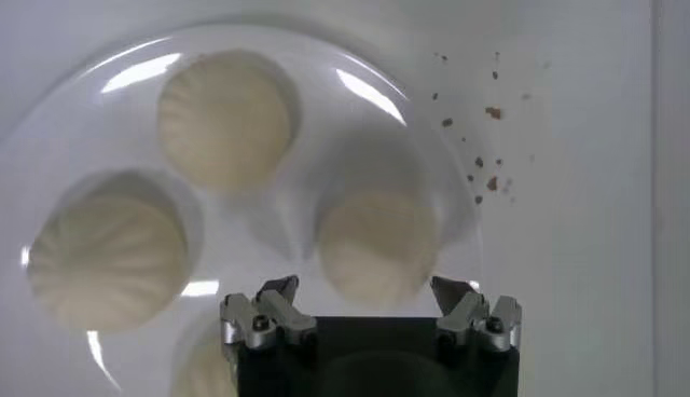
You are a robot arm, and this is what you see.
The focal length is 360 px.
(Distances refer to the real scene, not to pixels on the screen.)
the point at (76, 194) to the point at (236, 71) straight line	0.125m
the point at (364, 232) depth (from camera)	0.258m
the point at (595, 201) range from camera	0.308m
